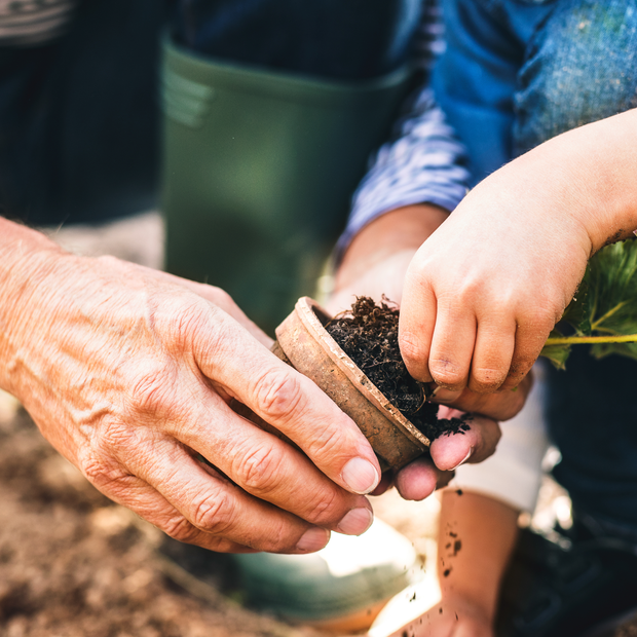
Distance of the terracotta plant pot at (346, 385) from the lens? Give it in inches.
11.3 in
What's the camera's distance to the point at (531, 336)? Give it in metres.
0.268 m
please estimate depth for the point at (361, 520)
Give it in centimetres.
30.8 cm
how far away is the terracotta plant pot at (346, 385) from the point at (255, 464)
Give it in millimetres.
44 mm
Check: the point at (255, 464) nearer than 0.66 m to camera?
Yes
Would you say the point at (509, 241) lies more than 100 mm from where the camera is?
Yes
